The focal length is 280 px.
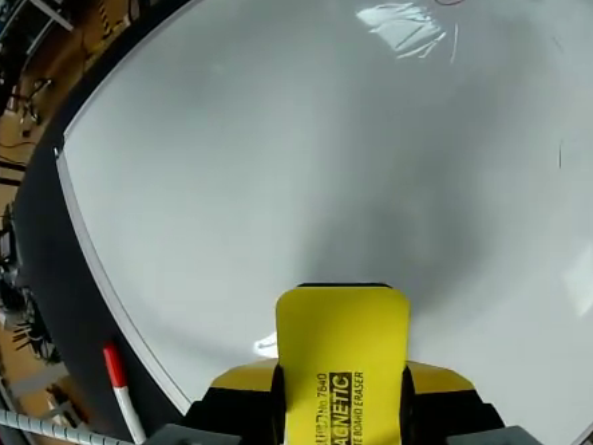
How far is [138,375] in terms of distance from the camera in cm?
18.7

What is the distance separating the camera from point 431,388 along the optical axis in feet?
0.22

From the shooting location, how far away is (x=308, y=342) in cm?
8.8

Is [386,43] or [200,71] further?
[200,71]

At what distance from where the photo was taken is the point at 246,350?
0.17m

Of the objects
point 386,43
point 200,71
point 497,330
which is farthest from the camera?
point 200,71

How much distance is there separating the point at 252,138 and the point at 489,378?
0.22m

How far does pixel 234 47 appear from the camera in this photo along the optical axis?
0.18m

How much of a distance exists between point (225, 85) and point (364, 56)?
98 mm

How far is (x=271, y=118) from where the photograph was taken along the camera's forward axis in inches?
6.79

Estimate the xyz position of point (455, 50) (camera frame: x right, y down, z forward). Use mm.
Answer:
(108, -129, 153)

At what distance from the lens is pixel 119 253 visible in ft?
0.62

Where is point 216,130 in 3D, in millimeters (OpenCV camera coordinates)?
(-56, -62, 179)

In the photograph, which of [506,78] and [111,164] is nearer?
[506,78]

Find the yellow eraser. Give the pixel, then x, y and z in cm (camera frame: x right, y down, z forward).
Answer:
[339, 371], at (1.3, 5.0, 8.4)

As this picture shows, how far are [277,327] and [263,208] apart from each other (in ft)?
0.30

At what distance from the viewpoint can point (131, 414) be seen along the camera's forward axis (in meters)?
0.18

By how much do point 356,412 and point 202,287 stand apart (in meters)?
0.13
